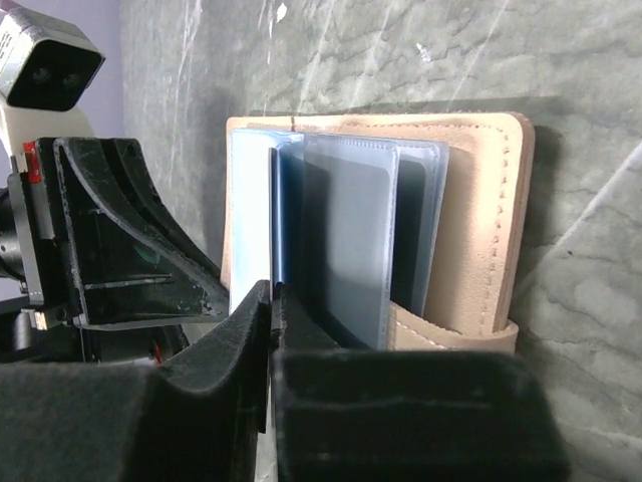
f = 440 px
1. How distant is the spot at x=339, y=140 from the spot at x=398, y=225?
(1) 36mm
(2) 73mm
(1) 36mm
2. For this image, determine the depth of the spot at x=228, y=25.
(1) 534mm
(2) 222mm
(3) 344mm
(2) 222mm
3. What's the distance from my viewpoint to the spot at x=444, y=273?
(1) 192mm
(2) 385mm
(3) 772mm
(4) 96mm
(4) 96mm
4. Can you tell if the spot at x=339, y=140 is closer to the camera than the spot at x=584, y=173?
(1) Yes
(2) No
(2) No
